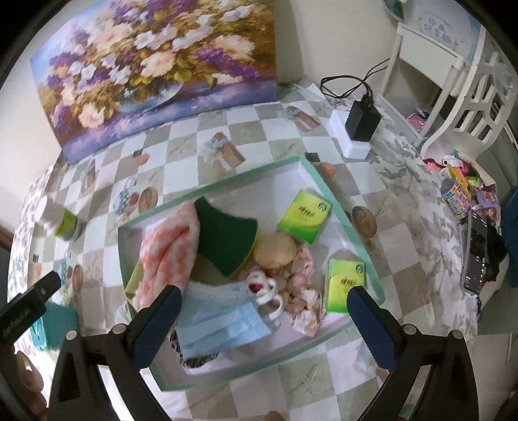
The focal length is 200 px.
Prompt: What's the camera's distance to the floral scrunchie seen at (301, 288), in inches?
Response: roughly 8.0 in

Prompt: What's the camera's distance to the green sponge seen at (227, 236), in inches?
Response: roughly 8.7 in

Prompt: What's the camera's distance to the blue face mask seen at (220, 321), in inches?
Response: roughly 6.1 in

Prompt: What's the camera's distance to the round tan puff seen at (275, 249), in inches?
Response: roughly 8.4 in

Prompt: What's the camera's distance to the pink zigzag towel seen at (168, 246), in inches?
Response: roughly 7.2 in

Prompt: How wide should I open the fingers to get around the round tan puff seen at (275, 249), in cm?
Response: roughly 4.7 cm

